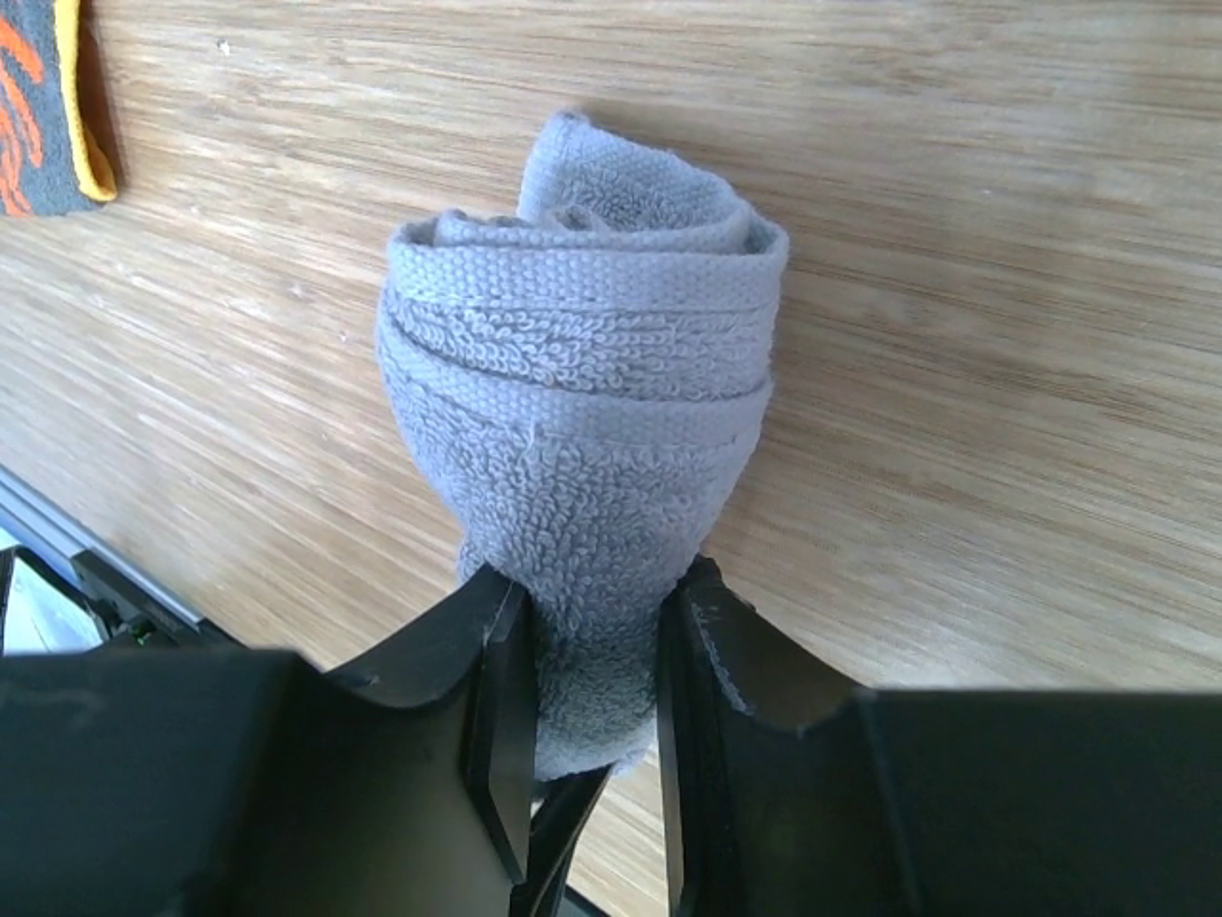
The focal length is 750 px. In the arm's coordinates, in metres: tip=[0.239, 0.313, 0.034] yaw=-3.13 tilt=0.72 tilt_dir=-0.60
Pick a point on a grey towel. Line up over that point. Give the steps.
Grey towel: pixel (575, 348)
Spot straight below the gripper: (663, 498)
Gap right in the picture ≈ 0.018 m, ignoring height (the point only appears left of the landing spot because of the viewpoint)
Gap up in the picture ≈ 0.054 m
Picture right, in the arm's axes = (cos(yaw), sin(yaw)) = (cos(-3.13), sin(-3.13)) = (-1.000, -0.012)
Picture up, in the arm's axes = (-sin(yaw), cos(yaw)) = (0.012, -1.000)
Move = gap right × picture right + gap up × picture up = 0.018 × (-1.000, -0.012) + 0.054 × (0.012, -1.000) = (-0.017, -0.054) m
Goal = tip + move = (0.239, 0.313) + (-0.017, -0.054) = (0.222, 0.259) m
Distance to move = √((-0.017)² + (-0.054)²) = 0.057 m
Lined up before moving (within 0.02 m)? 0.057 ≥ 0.02, so no
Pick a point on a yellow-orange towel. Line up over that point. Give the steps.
Yellow-orange towel: pixel (52, 163)
Spot straight below the gripper: (663, 498)
Gap right in the picture ≈ -0.225 m
Gap up in the picture ≈ 0.056 m
Picture right, in the arm's axes = (cos(yaw), sin(yaw)) = (cos(-3.13), sin(-3.13)) = (-1.000, -0.012)
Picture up, in the arm's axes = (-sin(yaw), cos(yaw)) = (0.012, -1.000)
Move = gap right × picture right + gap up × picture up = -0.225 × (-1.000, -0.012) + 0.056 × (0.012, -1.000) = (0.226, -0.053) m
Goal = tip + move = (0.239, 0.313) + (0.226, -0.053) = (0.465, 0.260) m
Distance to move = √(0.226² + (-0.053)²) = 0.232 m
Lined up before moving (within 0.02 m)? 0.232 ≥ 0.02, so no
